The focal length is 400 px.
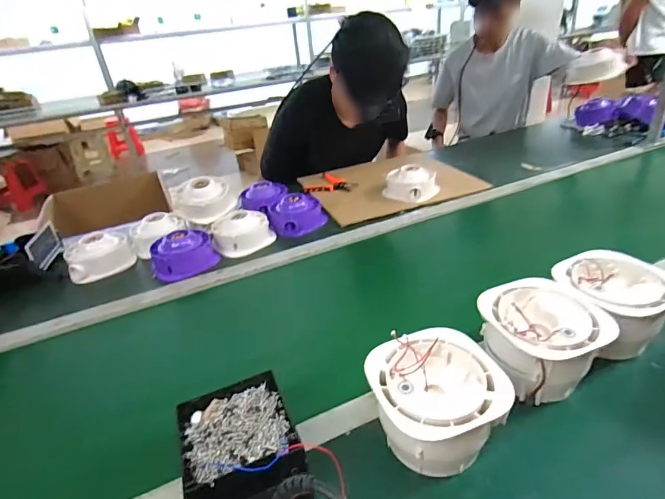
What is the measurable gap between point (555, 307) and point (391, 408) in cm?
26.9

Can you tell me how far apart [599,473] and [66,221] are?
193.7cm

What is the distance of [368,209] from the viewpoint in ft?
3.40

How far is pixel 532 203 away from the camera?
1816 mm

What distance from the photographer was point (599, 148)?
1.50 m

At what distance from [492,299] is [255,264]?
1.709ft

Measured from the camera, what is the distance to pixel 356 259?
1243mm

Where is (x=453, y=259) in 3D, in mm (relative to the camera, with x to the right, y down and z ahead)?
(415, 36, 1371)

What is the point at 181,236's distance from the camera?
88.4 cm

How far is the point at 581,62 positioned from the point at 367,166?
2.364ft

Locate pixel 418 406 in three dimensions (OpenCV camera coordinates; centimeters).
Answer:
(9.1, 16.6, 42.0)

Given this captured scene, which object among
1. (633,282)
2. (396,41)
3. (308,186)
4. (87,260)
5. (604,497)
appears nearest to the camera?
(604,497)

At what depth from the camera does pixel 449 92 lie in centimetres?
184.4

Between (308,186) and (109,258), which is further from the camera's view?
(308,186)

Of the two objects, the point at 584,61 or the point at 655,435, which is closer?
the point at 655,435

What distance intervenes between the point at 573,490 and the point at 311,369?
0.77 m

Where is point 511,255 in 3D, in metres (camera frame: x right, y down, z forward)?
(0.870, 0.028, 1.933)

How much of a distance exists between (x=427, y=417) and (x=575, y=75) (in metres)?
1.27

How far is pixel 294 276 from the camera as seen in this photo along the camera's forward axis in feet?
3.62

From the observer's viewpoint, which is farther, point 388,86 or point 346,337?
point 346,337

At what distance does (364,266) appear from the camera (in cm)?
126.2

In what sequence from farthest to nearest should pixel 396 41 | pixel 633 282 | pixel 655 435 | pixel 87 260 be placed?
pixel 396 41
pixel 87 260
pixel 633 282
pixel 655 435

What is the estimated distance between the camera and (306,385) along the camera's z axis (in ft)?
3.71
